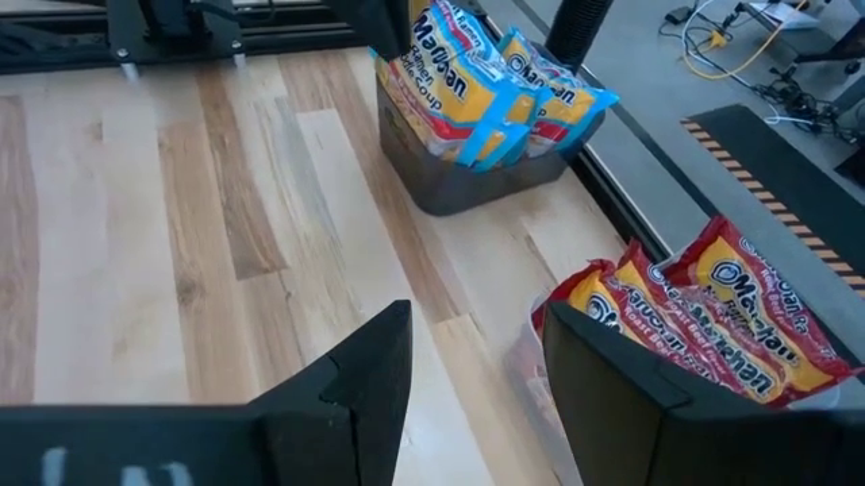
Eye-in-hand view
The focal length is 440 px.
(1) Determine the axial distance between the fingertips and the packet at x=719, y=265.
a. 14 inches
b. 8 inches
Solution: b. 8 inches
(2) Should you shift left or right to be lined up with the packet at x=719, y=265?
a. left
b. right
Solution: b. right
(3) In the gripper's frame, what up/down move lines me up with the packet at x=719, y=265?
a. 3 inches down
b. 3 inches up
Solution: a. 3 inches down
